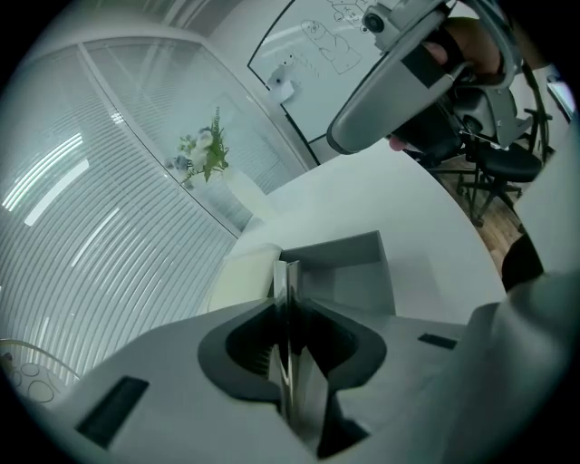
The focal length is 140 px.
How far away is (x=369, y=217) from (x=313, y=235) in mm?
113

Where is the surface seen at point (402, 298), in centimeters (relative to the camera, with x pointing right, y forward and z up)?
(12.0, 11.2, -7.2)

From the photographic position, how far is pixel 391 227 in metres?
0.177

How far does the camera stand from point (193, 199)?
17.53 inches

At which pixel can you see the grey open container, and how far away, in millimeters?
[353, 272], 165 millimeters

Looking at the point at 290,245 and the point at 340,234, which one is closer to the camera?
the point at 340,234

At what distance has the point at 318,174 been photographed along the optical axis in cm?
49.3

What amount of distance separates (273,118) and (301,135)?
1.135ft

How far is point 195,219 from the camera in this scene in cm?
44.0

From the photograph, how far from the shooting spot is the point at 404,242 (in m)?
0.149

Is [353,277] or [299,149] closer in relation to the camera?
[353,277]

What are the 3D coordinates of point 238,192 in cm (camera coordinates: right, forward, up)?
(-15.3, 38.7, 11.6)

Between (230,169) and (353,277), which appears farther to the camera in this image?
(230,169)

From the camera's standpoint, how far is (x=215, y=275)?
0.445m

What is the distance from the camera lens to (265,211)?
436 millimetres

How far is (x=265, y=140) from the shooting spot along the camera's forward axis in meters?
0.946

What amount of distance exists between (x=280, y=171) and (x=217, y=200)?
60.7 cm

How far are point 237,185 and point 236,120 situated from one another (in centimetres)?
73.8
